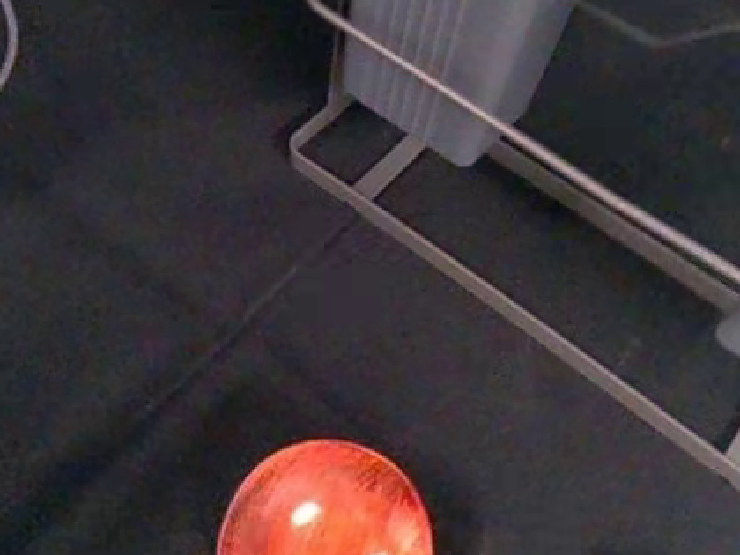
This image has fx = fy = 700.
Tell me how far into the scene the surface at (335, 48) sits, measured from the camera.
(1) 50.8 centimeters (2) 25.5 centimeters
(2) 25.5 centimeters
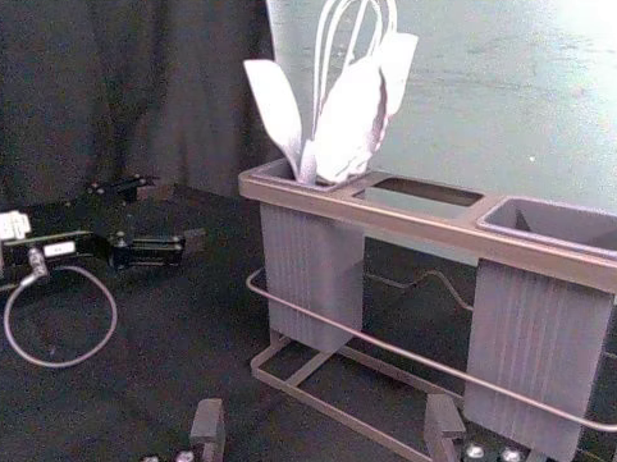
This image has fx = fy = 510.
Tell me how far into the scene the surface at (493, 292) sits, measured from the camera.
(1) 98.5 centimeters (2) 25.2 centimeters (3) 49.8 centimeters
(2) 25.2 centimeters
